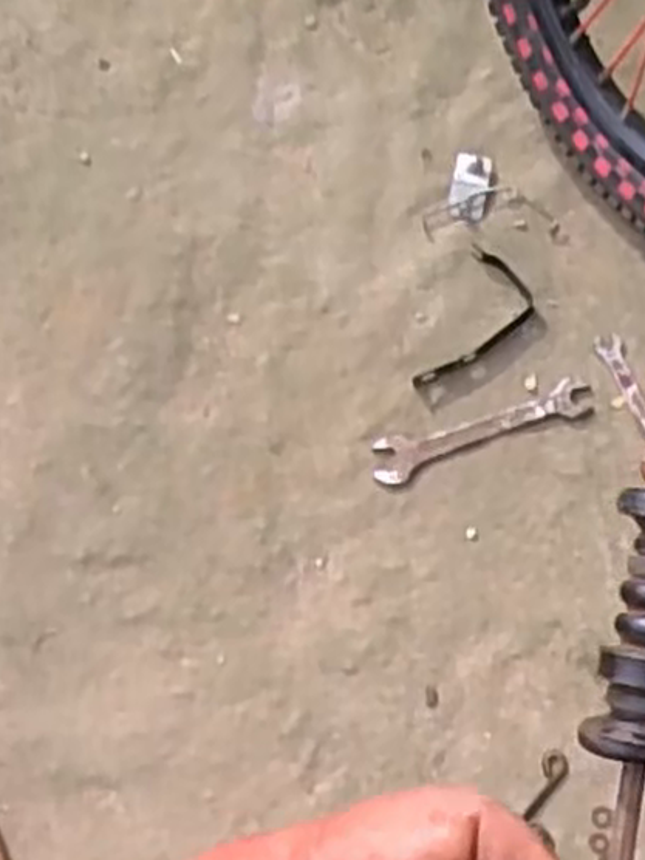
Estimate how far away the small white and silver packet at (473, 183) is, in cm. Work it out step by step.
Opposite edges: (478, 154), (464, 220)
Physical size parallel to the image plane ≈ 4.9 cm
Size in the image = √((478 − 464)² + (220 − 154)²) = 67 px
Focal length ≈ 1180 px
Distance = focal length × physical size / size in the image = 1180 × 4.9 / 67 = 86.3 cm
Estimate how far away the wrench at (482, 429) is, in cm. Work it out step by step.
Opposite edges: (374, 467), (591, 397)
Physical size parallel to the image plane ≈ 15.1 cm
Size in the image = √((591 − 374)² + (467 − 397)²) = 228 px
Distance = focal length × physical size / size in the image = 1180 × 15.1 / 228 = 78.1 cm
